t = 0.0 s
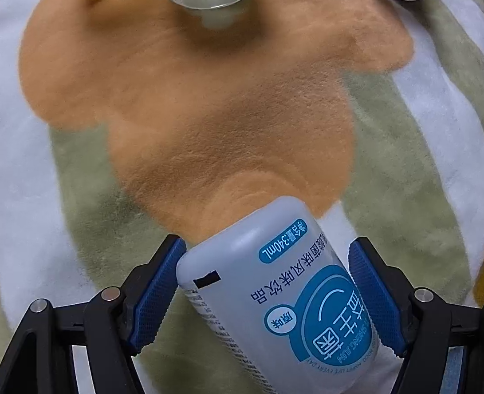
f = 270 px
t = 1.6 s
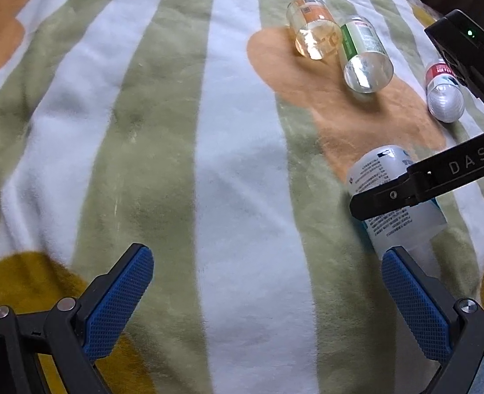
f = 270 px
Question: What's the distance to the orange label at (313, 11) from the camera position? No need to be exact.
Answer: approx. 272 millimeters

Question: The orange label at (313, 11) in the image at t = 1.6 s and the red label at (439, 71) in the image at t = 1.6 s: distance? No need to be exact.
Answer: approx. 229 millimeters

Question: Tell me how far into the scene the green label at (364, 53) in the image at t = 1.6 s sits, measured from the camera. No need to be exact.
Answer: approx. 255 millimeters

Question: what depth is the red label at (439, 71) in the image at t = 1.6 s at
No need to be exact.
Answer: approx. 313 millimeters

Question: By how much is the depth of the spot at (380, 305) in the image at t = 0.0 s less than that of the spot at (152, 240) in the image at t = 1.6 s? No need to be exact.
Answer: 84 millimeters

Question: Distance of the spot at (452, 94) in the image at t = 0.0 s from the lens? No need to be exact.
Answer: approx. 152 millimeters

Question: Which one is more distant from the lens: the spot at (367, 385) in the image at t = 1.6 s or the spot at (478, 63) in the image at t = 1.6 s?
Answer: the spot at (367, 385) in the image at t = 1.6 s

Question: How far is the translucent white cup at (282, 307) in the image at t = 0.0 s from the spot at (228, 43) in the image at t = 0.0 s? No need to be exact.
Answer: approx. 138 millimeters

